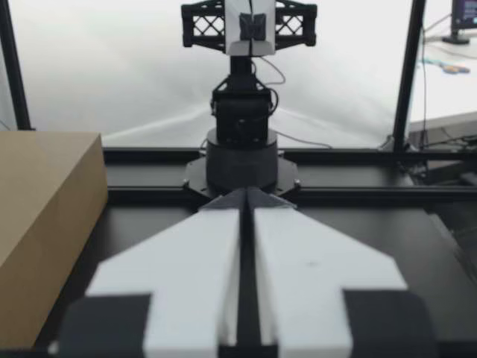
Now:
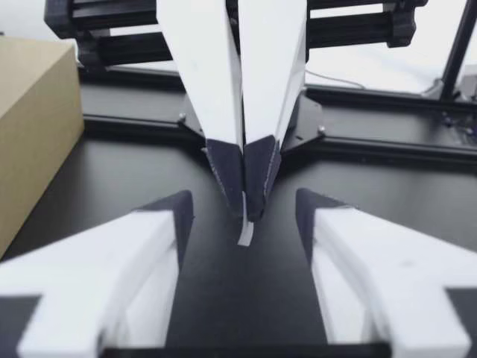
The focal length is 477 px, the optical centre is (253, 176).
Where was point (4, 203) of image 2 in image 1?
[61, 252]
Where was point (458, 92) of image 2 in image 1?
[408, 144]
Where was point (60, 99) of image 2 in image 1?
[93, 174]
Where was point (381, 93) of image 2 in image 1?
[345, 151]
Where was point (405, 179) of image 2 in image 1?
[366, 215]
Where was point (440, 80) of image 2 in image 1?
[391, 136]
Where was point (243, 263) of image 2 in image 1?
[242, 284]
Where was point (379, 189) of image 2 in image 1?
[346, 223]
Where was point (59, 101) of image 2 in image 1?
[92, 176]
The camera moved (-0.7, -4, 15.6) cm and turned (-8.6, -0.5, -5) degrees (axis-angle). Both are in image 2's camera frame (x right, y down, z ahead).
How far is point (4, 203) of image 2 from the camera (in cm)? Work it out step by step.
In image 1: (61, 252)
Lens distortion: small
With the camera's turn undone = (61, 252) rotated by (8.6, 0.5, 5) degrees = (65, 163)
Shift in x = 65 - 4 = 61 px
Pixels from centre = 65 - 253 = -188 px
Depth = (focal length × move right - pixels from centre × move ahead) / shift = (477 × (-0.7) - (-188) × 15.6) / 61 = (-333.9 - (-2932.8)) / 61 = 2598.9 / 61 = 42.6 cm
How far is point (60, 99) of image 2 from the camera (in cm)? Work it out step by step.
In image 1: (93, 174)
Lens distortion: small
With the camera's turn undone = (93, 174) rotated by (8.6, 0.5, 5) degrees = (99, 88)
Shift in x = 99 - 60 = 39 px
Pixels from centre = 99 - 253 = -154 px
Depth = (focal length × move right - pixels from centre × move ahead) / shift = (477 × (-0.7) - (-154) × 15.6) / 39 = (-333.9 - (-2402.4)) / 39 = 2068.5 / 39 = 53.0 cm
